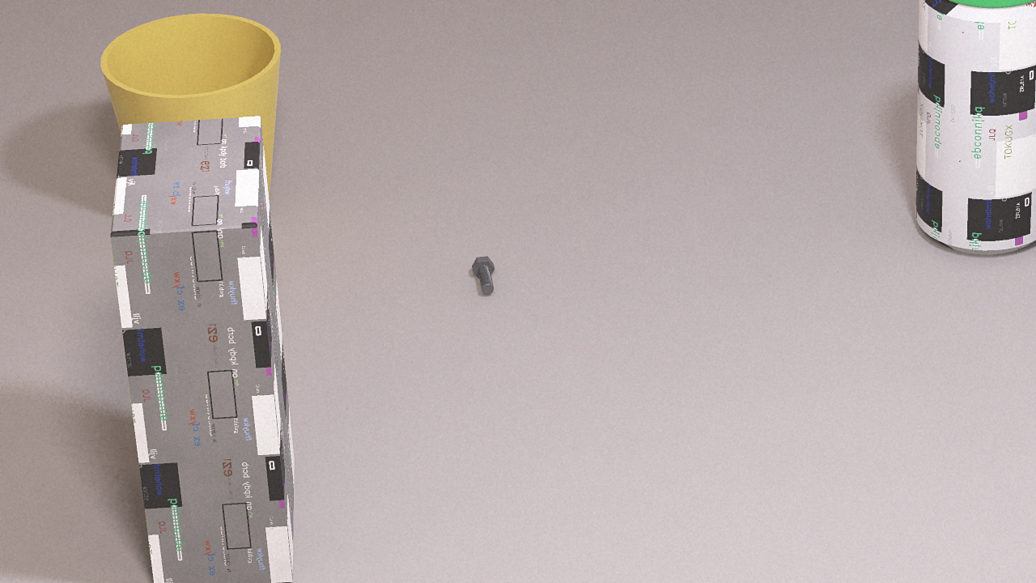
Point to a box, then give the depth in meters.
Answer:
(205, 350), 1.419 meters

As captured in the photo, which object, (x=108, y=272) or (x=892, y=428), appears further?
(x=108, y=272)

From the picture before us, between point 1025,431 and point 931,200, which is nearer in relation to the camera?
point 1025,431

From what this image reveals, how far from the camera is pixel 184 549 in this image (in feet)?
4.825

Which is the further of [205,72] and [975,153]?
[205,72]

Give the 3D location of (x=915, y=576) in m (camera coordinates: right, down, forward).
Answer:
(0.168, 0.120, 1.466)

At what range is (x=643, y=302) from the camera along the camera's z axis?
166.2cm

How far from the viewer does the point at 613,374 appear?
5.281 feet

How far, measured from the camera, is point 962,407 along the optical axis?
1.573m

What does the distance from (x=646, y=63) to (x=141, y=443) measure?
0.517 meters

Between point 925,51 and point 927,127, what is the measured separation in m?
0.040

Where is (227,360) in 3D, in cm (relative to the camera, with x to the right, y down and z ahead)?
(-11.9, 2.8, 142.2)

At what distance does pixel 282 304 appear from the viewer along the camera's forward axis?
167.6 cm

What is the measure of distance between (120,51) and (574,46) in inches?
11.00

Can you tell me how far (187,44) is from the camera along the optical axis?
1752mm

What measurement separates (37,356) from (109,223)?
124mm

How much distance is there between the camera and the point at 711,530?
150.1 centimetres

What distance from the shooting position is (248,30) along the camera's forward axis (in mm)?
1740
